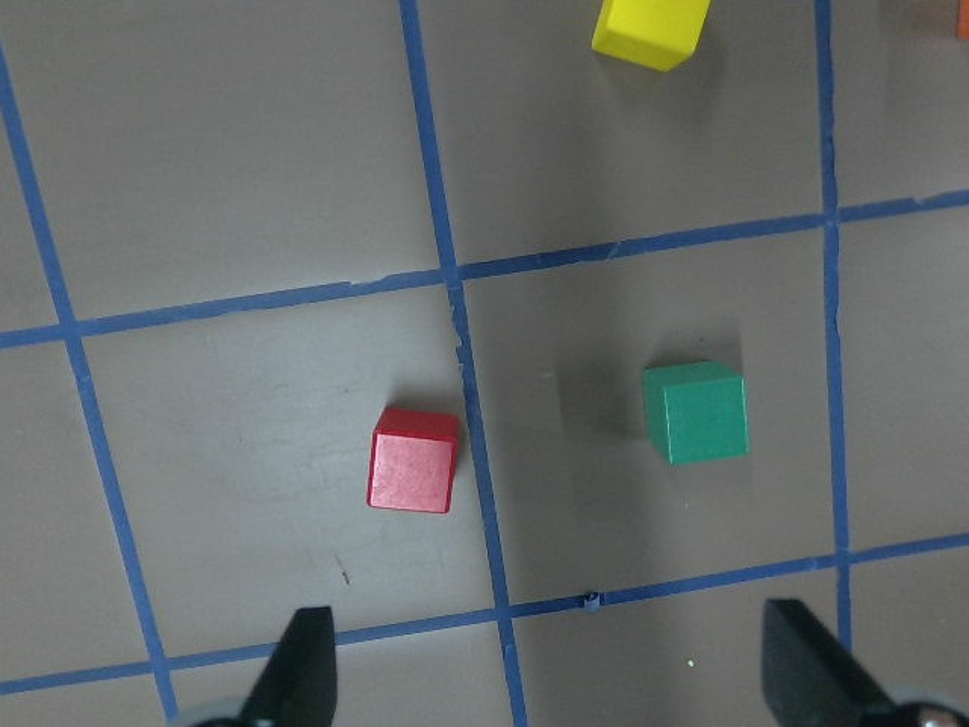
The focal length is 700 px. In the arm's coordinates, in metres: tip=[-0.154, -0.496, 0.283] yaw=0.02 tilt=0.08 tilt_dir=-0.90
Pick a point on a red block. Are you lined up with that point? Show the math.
Red block: pixel (415, 443)
Going straight down, the gripper lands at: (487, 374)
Offset right in the picture ≈ -0.045 m
Offset up in the picture ≈ -0.030 m
Picture right, in the arm's axes = (cos(yaw), sin(yaw)) = (cos(0.02), sin(0.02)) = (1.000, 0.020)
Picture up, in the arm's axes = (-sin(yaw), cos(yaw)) = (-0.020, 1.000)
Move = offset right × picture right + offset up × picture up = -0.045 × (1.000, 0.020) + (-0.030) × (-0.020, 1.000) = (-0.044, -0.031) m
New position = tip + move = (-0.154, -0.496) + (-0.044, -0.031) = (-0.198, -0.527) m
Distance to move = √((-0.044)² + (-0.031)²) = 0.054 m
Lined up (within 0.02 m)? 0.054 ≥ 0.02, so no
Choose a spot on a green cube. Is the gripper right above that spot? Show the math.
Green cube: pixel (694, 400)
Going straight down, the gripper lands at: (487, 374)
Offset right in the picture ≈ 0.119 m
Offset up in the picture ≈ -0.009 m
Picture right, in the arm's axes = (cos(yaw), sin(yaw)) = (cos(0.02), sin(0.02)) = (1.000, 0.020)
Picture up, in the arm's axes = (-sin(yaw), cos(yaw)) = (-0.020, 1.000)
Move = offset right × picture right + offset up × picture up = 0.119 × (1.000, 0.020) + (-0.009) × (-0.020, 1.000) = (0.119, -0.007) m
New position = tip + move = (-0.154, -0.496) + (0.119, -0.007) = (-0.035, -0.503) m
Distance to move = √(0.119² + (-0.007)²) = 0.119 m
Lined up (within 0.02 m)? 0.119 ≥ 0.02, so no
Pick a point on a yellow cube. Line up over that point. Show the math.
Yellow cube: pixel (654, 34)
Going straight down, the gripper lands at: (487, 374)
Offset right in the picture ≈ 0.090 m
Offset up in the picture ≈ 0.189 m
Picture right, in the arm's axes = (cos(yaw), sin(yaw)) = (cos(0.02), sin(0.02)) = (1.000, 0.020)
Picture up, in the arm's axes = (-sin(yaw), cos(yaw)) = (-0.020, 1.000)
Move = offset right × picture right + offset up × picture up = 0.090 × (1.000, 0.020) + 0.189 × (-0.020, 1.000) = (0.086, 0.191) m
New position = tip + move = (-0.154, -0.496) + (0.086, 0.191) = (-0.068, -0.305) m
Distance to move = √(0.086² + 0.191²) = 0.209 m
Lined up before the move (within 0.02 m)? 0.209 ≥ 0.02, so no
